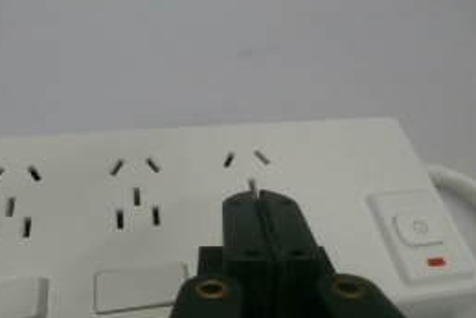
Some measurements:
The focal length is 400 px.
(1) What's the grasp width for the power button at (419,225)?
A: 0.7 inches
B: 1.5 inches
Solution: A
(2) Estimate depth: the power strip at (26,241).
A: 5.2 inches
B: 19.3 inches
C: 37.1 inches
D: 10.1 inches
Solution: A
